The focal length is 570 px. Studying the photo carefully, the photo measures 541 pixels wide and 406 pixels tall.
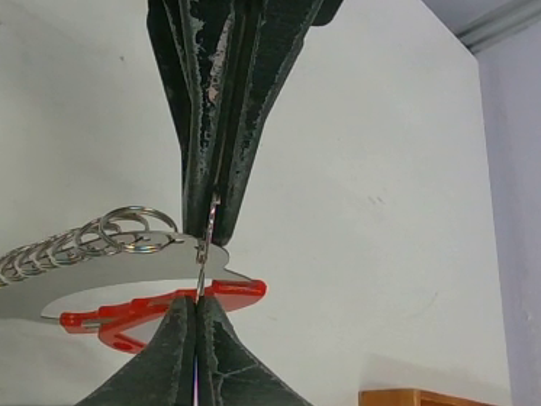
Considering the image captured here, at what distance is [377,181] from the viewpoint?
545 mm

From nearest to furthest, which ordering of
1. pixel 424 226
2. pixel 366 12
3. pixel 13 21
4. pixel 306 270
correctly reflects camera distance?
pixel 13 21 < pixel 306 270 < pixel 424 226 < pixel 366 12

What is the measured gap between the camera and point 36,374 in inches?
10.14

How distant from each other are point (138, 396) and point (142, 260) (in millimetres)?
82

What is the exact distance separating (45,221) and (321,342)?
0.739ft

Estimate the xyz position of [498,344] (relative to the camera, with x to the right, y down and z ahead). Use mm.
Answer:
(245, 154, 632)

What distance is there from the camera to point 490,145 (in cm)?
77.8

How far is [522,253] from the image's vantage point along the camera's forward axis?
2.293 feet

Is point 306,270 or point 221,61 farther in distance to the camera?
point 306,270

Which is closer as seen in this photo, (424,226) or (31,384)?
(31,384)

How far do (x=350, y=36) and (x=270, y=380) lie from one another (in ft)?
1.772

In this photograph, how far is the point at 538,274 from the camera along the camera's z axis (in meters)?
0.676

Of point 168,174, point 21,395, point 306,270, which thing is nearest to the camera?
point 21,395

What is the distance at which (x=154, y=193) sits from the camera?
0.346m

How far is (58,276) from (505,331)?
0.599 meters

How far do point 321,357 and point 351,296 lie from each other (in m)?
0.068

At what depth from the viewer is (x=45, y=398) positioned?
0.843 ft

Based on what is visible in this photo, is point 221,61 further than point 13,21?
No

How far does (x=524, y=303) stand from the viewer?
673mm

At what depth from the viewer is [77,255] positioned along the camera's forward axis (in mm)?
154

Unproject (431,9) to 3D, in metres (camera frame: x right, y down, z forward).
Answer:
(0.223, -0.270, 0.843)

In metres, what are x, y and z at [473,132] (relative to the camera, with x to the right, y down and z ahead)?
(0.252, -0.087, 0.749)

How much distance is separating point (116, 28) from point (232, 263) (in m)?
0.170
